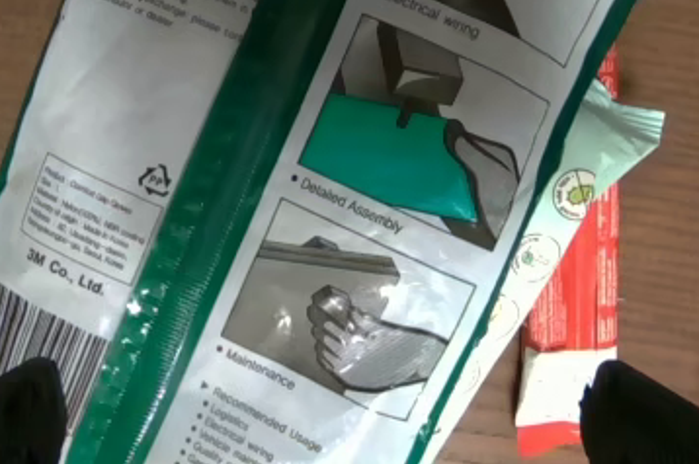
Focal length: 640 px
Operator: Sweeping across the picture rightward, which of the packet at (182, 203) or the barcode gets touched first?
Robot: the barcode
Operator: Rotating the picture 90 degrees counterclockwise, which would sit farther right, the packet at (182, 203) or the barcode?
Robot: the barcode
Operator: If the robot exchanged the positions of the barcode and the packet at (182, 203), would the barcode appear on the right or left of the packet at (182, 203)?
Robot: right
